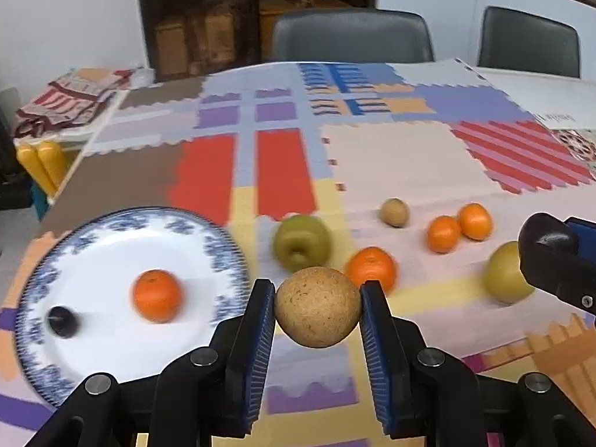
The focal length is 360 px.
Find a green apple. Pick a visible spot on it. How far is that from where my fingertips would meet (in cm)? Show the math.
Where the fingertips would meet: pixel (316, 293), depth ≈ 13.1 cm
Green apple: pixel (302, 241), depth ≈ 26.7 cm
Forward = object depth - fingertip depth = 26.7 - 13.1 = 13.6 cm
Right of the fingertips ≈ -1.0 cm
Down from the fingertips ≈ -0.4 cm
Total distance = √(forward² + right² + down²) = √(13.6² + (-1.0)² + (-0.4)²) = 13.6 cm
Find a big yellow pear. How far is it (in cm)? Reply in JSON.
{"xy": [504, 272], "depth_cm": 24.4}
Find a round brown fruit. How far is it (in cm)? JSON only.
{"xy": [318, 316], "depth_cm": 10.0}
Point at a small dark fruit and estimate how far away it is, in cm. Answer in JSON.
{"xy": [62, 321], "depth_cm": 21.7}
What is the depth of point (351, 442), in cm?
18.5
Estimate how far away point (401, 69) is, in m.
0.686
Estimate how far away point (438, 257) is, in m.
0.304
